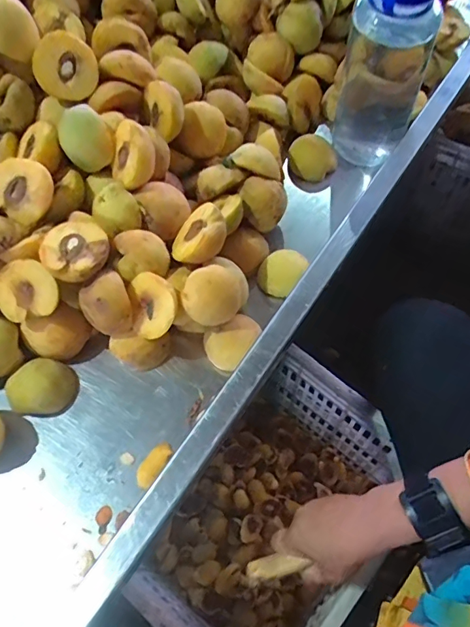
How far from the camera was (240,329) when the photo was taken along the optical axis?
46.7 cm

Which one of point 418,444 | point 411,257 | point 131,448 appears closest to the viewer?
point 131,448

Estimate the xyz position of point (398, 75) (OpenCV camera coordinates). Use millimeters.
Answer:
(196, -281, 564)

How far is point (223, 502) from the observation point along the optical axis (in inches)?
26.76

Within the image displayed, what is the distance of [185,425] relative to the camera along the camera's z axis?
45.2 centimetres

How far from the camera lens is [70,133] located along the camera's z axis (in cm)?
50.0

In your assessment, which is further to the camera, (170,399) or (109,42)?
(109,42)

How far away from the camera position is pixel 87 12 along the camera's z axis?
666 mm

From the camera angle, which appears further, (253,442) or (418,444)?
(253,442)

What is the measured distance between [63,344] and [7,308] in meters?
0.06

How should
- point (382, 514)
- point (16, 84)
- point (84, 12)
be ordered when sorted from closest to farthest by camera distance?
point (382, 514) → point (16, 84) → point (84, 12)

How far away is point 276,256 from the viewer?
0.53 meters

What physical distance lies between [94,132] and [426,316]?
15.56 inches

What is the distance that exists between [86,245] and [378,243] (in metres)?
0.83

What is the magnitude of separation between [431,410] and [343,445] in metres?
0.20

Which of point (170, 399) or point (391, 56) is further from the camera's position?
point (391, 56)

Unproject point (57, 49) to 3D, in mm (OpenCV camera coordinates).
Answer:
(-178, -266, 515)

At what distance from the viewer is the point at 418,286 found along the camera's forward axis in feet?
3.66

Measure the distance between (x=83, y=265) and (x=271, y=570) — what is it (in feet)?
1.09

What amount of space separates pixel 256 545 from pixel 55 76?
2.051 ft

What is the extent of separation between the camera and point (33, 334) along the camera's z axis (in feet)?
1.52

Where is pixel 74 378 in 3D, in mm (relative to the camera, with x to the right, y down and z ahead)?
(-158, 66, 474)

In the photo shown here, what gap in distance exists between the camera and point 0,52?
526 mm
